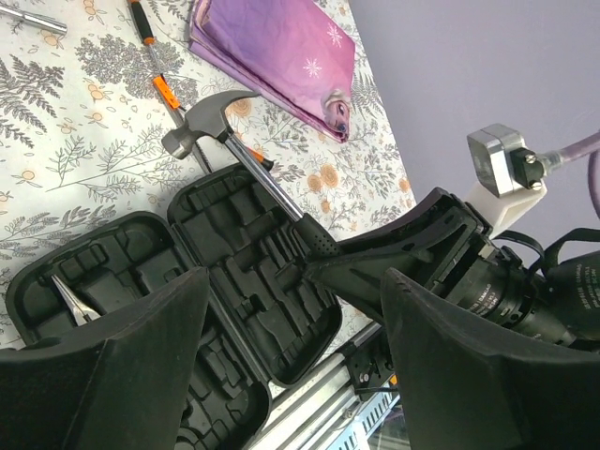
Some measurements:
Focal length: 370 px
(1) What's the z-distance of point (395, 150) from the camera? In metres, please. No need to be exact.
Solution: About 0.75 m.
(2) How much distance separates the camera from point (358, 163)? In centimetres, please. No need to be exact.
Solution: About 65 cm.
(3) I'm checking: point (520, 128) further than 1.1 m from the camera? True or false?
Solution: False.
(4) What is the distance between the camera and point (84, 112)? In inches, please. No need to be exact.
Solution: About 14 in.
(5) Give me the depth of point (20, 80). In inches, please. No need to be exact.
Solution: About 13 in.
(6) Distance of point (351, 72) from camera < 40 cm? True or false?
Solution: False.
